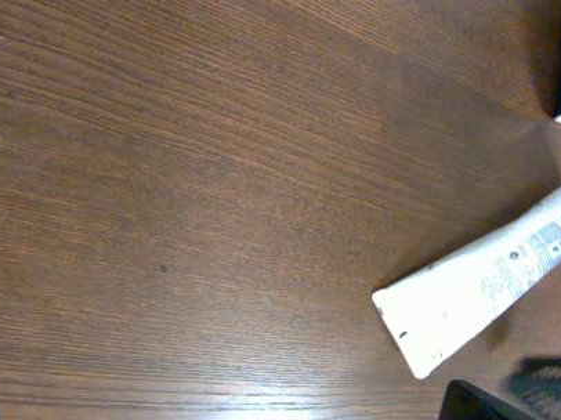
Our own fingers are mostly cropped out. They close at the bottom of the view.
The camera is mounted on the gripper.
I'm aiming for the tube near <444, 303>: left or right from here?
Right
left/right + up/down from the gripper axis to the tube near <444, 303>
Right 171 mm; down 117 mm
